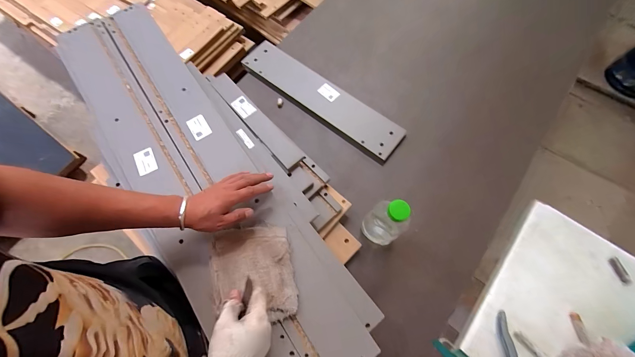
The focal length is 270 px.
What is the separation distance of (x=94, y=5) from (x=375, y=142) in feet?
5.50

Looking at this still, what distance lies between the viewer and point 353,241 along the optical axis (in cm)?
65.4

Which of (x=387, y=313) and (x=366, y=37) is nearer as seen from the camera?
(x=387, y=313)

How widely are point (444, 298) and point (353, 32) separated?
984 mm

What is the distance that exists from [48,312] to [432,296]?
0.66 m

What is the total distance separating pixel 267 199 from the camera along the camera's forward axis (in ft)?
1.89

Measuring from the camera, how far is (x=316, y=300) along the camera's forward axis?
0.50 meters

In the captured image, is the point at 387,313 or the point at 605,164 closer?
the point at 387,313

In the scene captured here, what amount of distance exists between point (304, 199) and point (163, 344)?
355 mm

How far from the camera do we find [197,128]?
0.63 m

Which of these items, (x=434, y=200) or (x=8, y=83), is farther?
(x=8, y=83)

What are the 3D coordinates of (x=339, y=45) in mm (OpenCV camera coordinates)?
(90, -543, 1096)

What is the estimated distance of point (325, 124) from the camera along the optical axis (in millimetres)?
782

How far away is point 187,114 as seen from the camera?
0.66 metres

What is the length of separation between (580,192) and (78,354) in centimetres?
180.1

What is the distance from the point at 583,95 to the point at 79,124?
280.5cm

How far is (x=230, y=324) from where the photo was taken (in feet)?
1.30

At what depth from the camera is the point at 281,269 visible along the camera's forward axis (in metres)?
0.50

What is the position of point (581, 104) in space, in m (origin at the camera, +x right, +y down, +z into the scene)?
(1.452, -0.408, 1.477)

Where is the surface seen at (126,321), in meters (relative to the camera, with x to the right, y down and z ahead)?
(-0.225, 0.169, 0.317)

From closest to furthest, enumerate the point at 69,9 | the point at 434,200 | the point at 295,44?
the point at 434,200, the point at 295,44, the point at 69,9

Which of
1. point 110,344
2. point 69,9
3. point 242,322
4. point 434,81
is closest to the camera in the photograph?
point 110,344

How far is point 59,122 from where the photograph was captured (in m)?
1.48
